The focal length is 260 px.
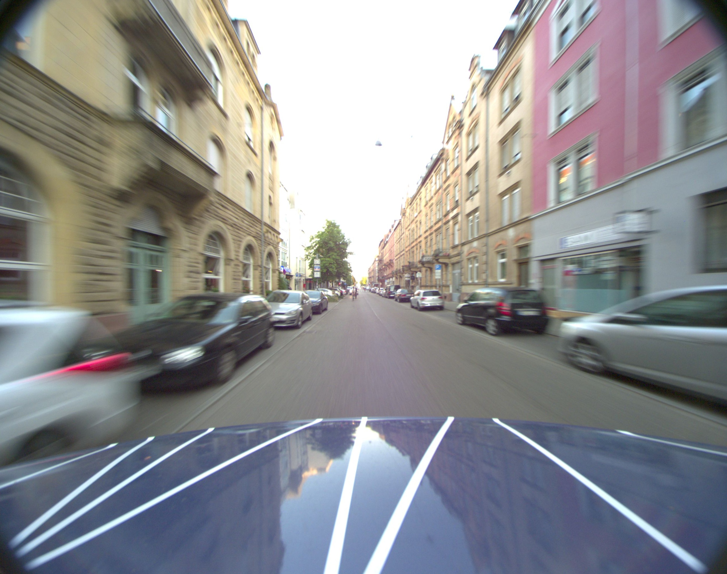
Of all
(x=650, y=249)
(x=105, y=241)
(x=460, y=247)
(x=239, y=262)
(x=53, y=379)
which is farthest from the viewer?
(x=460, y=247)

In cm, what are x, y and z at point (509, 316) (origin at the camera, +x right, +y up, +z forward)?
(444, -83, 785)

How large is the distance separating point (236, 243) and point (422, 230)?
28480 millimetres

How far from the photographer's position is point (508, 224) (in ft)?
50.7

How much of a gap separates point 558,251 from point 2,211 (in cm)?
1685

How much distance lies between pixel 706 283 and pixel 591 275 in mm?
3436

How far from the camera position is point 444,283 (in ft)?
87.7

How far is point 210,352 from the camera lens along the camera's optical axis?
12.7ft

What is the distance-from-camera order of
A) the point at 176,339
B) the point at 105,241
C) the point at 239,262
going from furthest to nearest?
1. the point at 239,262
2. the point at 105,241
3. the point at 176,339

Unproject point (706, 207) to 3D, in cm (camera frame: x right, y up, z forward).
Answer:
(877, 211, 656)

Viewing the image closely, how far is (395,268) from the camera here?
6301cm

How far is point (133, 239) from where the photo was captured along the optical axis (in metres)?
7.24

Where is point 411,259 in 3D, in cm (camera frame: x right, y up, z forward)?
(795, 515, 4366)

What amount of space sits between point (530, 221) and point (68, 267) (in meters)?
17.0

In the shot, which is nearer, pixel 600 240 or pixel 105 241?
pixel 105 241

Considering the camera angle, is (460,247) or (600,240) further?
(460,247)

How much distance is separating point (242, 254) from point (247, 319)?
883cm

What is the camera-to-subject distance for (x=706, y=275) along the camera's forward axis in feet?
21.8

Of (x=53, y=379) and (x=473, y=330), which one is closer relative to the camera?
(x=53, y=379)

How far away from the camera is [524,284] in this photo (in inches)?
578

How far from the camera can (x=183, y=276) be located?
28.6 feet

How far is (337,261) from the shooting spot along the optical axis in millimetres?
35687

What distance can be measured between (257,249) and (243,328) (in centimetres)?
1125
